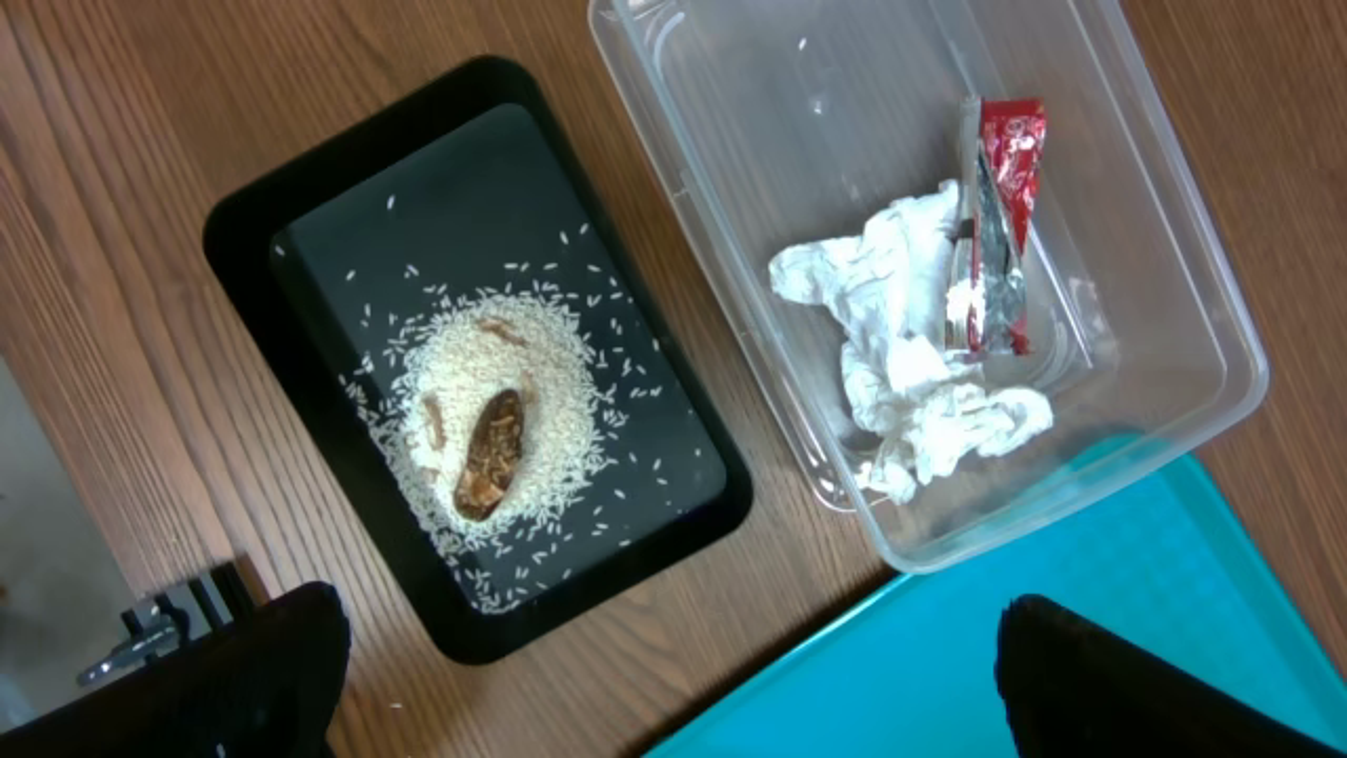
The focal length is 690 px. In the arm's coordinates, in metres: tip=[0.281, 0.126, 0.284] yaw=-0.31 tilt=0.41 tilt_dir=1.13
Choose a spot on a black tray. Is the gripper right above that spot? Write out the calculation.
Black tray: pixel (459, 154)
Going straight down, the gripper lands at: (644, 415)
Offset right in the image ≈ -0.101 m
Offset up in the image ≈ 0.141 m
Image right, in the arm's axes = (cos(yaw), sin(yaw)) = (cos(-0.31), sin(-0.31)) = (0.952, -0.305)
Image up, in the arm's axes = (-sin(yaw), cos(yaw)) = (0.305, 0.952)
Move = offset right · image right + offset up · image up = -0.101 · (0.952, -0.305) + 0.141 · (0.305, 0.952) = (-0.053, 0.165) m
New position = tip + move = (0.281, 0.126) + (-0.053, 0.165) = (0.228, 0.291) m
Length of the move = √((-0.053)² + 0.165²) = 0.173 m
Lined up (within 0.02 m)? 0.173 ≥ 0.02, so no
